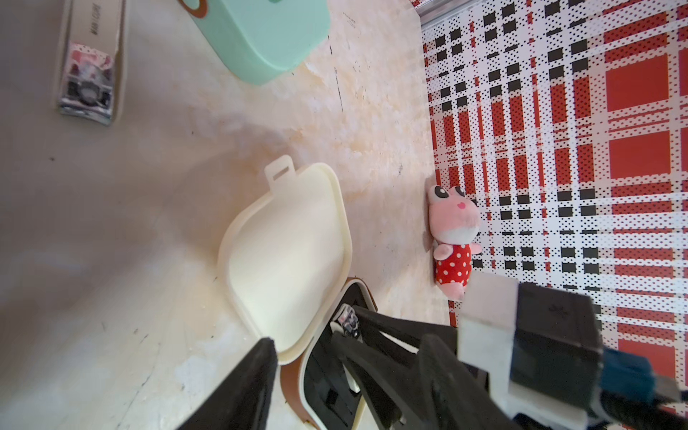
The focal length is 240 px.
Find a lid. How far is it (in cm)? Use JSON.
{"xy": [285, 248], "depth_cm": 16.7}
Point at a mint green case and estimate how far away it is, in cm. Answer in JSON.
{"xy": [261, 34], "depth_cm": 14.4}
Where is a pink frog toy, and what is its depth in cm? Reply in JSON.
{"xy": [455, 215], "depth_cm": 43.5}
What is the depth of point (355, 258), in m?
0.26
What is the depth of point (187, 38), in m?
0.14
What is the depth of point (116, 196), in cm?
10.7
